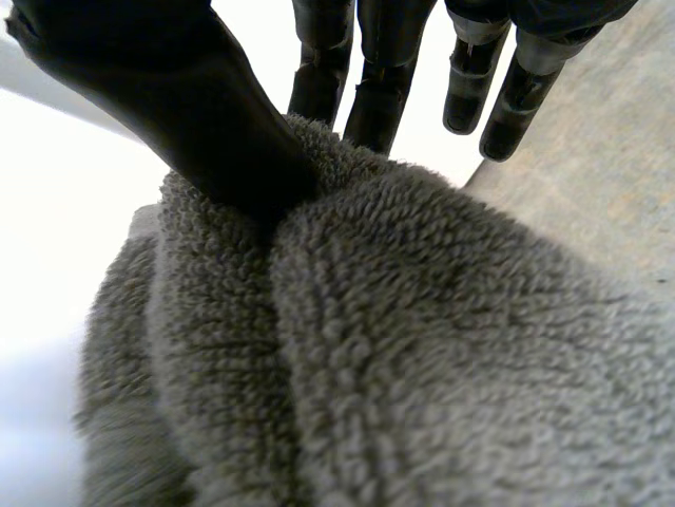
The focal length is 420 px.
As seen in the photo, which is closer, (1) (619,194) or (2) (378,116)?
(2) (378,116)

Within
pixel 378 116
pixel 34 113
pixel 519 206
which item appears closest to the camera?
pixel 378 116

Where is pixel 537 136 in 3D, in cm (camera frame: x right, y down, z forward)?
(35.2, -19.6, 71.5)

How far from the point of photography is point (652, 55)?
0.597 metres

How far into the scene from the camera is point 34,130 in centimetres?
51.7

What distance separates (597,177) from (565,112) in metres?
0.140

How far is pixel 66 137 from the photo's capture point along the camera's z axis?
53.7 cm

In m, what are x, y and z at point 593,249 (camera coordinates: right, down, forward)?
(0.372, 0.000, 0.591)

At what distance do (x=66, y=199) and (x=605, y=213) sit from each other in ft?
2.476

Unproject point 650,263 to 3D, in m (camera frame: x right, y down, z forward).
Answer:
(0.407, 0.017, 0.529)

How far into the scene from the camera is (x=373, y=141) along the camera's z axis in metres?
0.152

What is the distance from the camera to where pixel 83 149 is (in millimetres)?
552

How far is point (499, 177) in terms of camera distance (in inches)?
29.68

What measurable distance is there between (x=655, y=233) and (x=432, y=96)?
1.169 ft

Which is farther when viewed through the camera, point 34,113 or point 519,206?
point 519,206

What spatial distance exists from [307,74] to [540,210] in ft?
2.045

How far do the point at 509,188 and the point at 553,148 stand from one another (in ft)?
0.304

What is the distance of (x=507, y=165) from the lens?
0.747 metres

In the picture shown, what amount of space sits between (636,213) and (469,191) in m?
0.292

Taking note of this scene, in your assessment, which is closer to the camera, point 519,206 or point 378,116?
point 378,116

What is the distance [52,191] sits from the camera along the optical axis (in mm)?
552

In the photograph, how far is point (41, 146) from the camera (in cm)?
53.0

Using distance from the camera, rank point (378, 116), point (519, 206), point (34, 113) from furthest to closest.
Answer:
1. point (519, 206)
2. point (34, 113)
3. point (378, 116)
